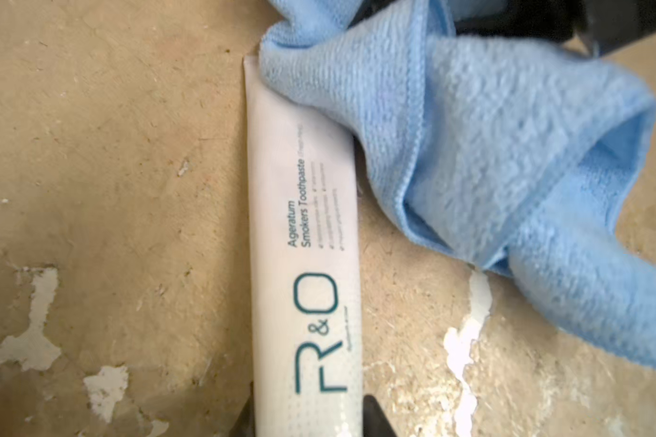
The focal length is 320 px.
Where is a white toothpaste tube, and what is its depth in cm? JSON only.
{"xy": [306, 311], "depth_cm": 8.4}
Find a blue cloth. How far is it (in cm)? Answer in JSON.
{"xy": [504, 130], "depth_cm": 8.6}
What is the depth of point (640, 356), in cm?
8.9
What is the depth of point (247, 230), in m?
0.126
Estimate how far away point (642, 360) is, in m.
0.089
